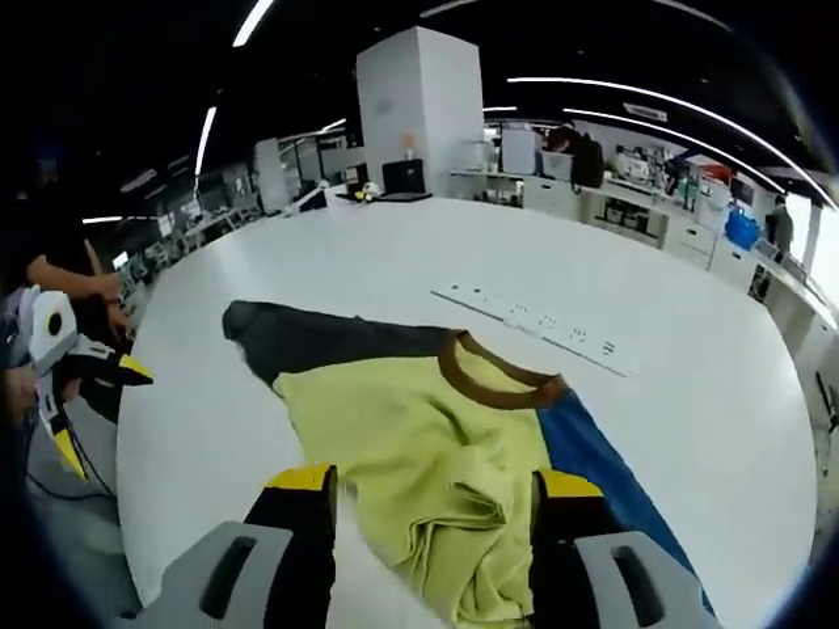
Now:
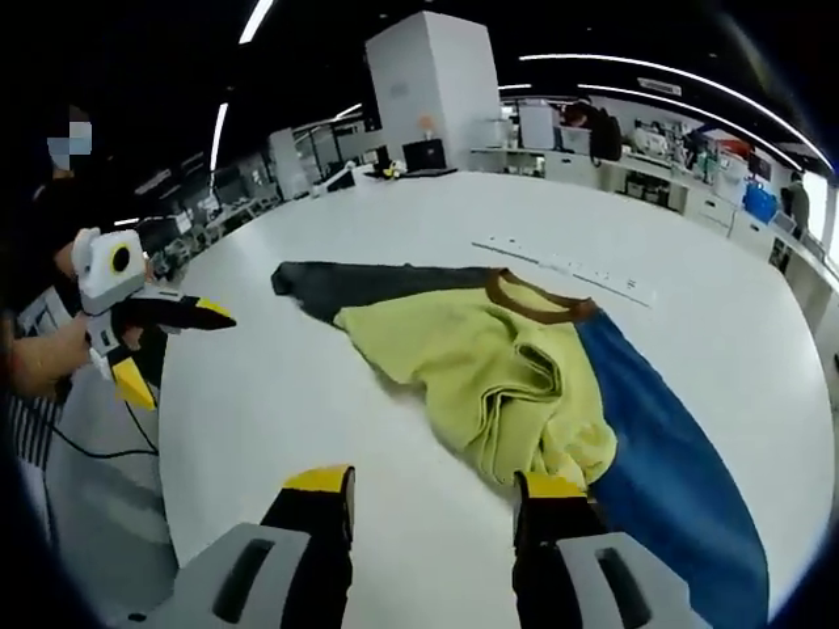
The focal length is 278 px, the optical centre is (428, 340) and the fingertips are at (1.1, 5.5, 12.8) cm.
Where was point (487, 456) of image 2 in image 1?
[416, 582]
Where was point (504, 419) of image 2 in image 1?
[435, 550]
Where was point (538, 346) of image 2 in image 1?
[474, 485]
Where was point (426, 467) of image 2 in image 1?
[354, 574]
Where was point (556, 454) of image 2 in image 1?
[488, 595]
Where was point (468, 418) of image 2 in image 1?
[398, 538]
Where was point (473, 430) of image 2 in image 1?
[403, 553]
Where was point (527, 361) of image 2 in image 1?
[464, 492]
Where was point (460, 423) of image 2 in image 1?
[391, 539]
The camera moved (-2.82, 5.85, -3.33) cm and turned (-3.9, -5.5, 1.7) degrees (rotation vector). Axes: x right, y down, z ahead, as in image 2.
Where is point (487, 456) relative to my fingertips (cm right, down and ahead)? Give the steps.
In image 1: (416, 582)
Lens distortion: too large to triangulate
Depth ≈ 16.0 cm
Right of the camera ≈ 3.7 cm
Down from the camera ≈ 7.2 cm
Offset = (right, down, depth) − fingertips = (3.7, 7.2, 16.0) − (1.1, 5.5, 12.8) = (2.6, 1.7, 3.2) cm
Between the fingers? no
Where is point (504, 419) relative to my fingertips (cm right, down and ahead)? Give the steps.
In image 1: (435, 550)
Lens distortion: too large to triangulate
Depth ≈ 16.9 cm
Right of the camera ≈ 4.9 cm
Down from the camera ≈ 5.1 cm
Offset = (right, down, depth) − fingertips = (4.9, 5.1, 16.9) − (1.1, 5.5, 12.8) = (3.8, -0.4, 4.1) cm
Between the fingers? no
